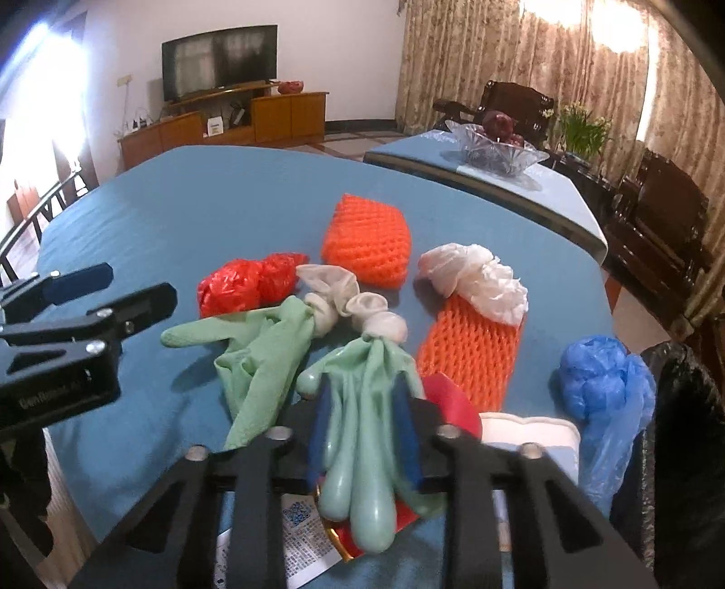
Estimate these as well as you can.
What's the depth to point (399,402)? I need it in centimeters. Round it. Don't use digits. ten centimetres
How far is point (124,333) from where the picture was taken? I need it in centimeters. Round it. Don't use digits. nine centimetres
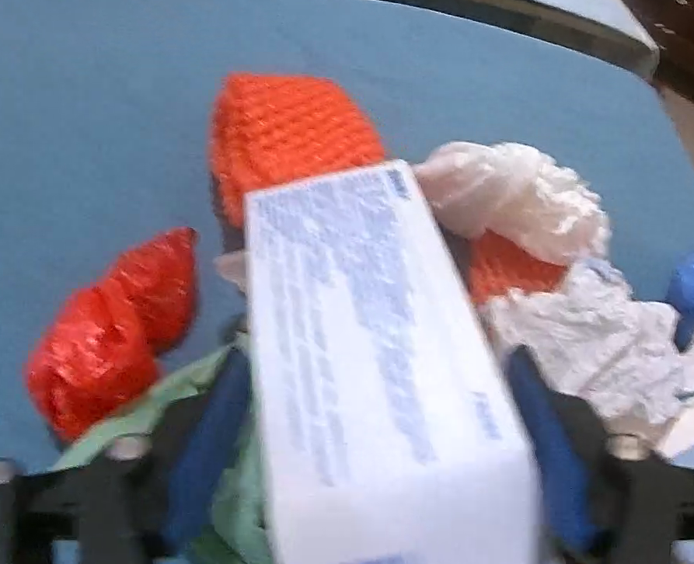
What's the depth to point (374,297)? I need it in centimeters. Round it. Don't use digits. twelve centimetres
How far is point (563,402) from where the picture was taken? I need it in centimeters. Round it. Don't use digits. nine centimetres
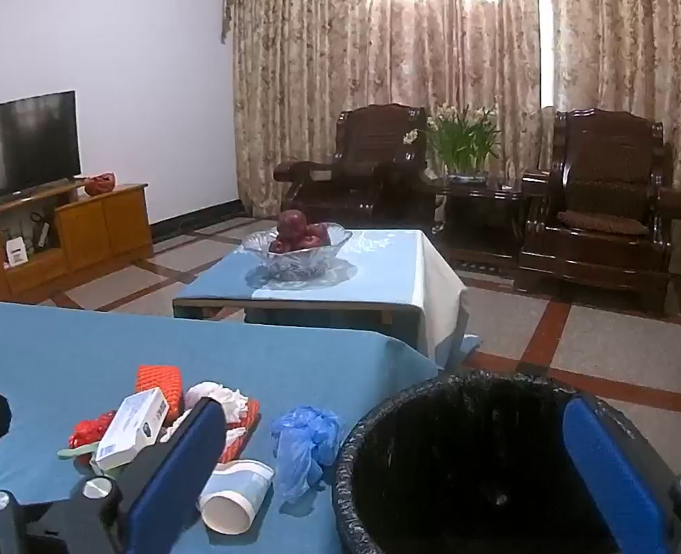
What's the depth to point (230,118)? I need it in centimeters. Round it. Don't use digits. four hundred ten centimetres
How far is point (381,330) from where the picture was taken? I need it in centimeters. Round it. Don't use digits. eighty-five centimetres
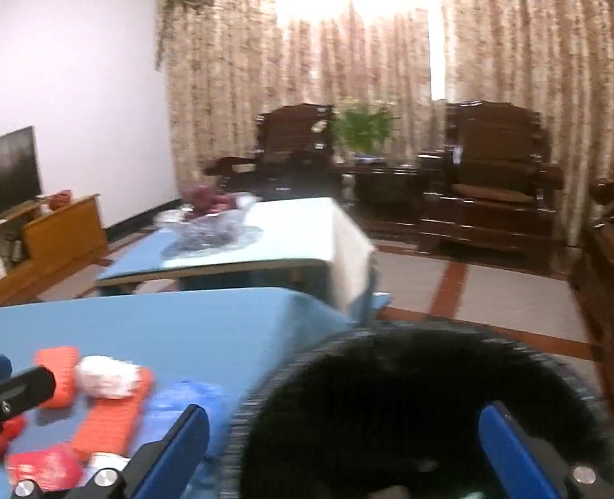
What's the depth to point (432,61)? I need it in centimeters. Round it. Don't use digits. two hundred twenty-one centimetres
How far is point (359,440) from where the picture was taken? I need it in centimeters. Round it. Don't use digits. thirty-five centimetres
